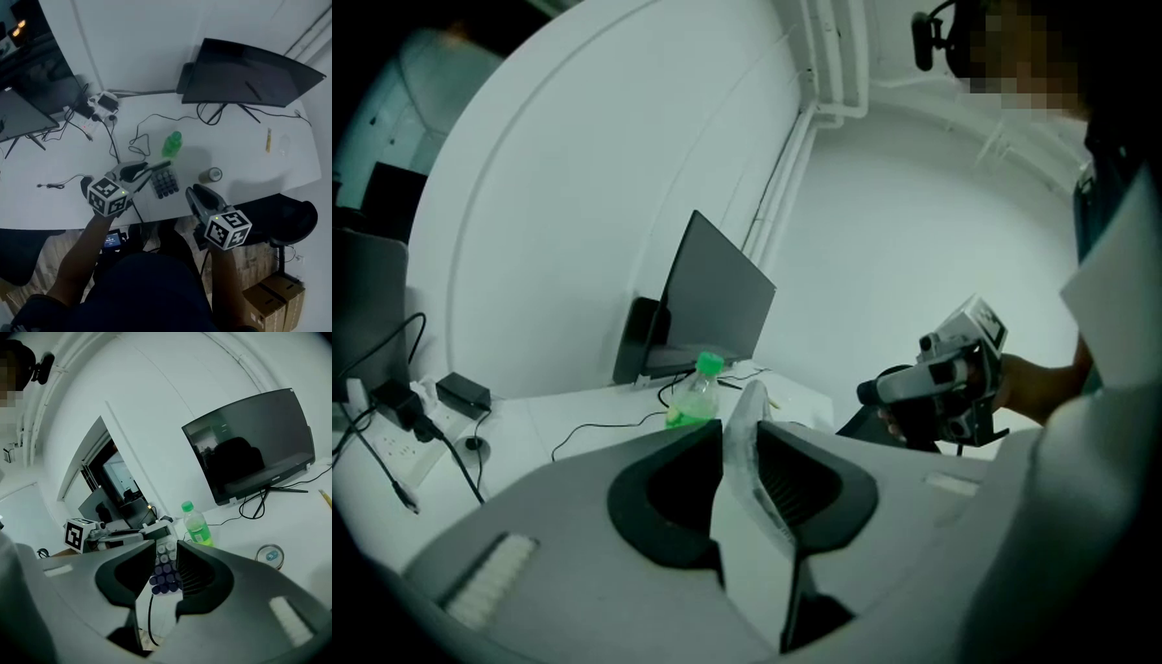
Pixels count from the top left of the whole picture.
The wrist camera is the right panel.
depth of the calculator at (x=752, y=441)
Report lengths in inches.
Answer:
4.1
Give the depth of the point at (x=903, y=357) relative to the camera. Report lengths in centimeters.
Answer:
99.7
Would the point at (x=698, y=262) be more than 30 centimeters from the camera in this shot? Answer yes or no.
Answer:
yes
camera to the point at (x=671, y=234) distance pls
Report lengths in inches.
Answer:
22.5
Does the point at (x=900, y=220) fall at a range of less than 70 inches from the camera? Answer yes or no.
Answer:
yes
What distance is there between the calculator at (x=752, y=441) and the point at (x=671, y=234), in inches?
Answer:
25.4
